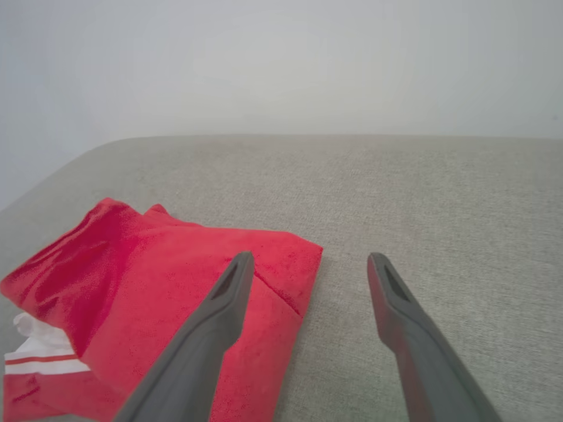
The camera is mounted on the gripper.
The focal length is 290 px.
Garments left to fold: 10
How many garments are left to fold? 10 garments
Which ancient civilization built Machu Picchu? The Inca
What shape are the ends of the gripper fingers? Narrow and rounded
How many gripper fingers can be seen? Two
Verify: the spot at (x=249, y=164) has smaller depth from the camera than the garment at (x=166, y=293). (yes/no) no
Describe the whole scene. A crumpled red piece of cloth with some white on it lies on a plain grey surface, towards the left. Two dark gripper fingers reach in from the bottom, and a pale wall or panel is in the background.
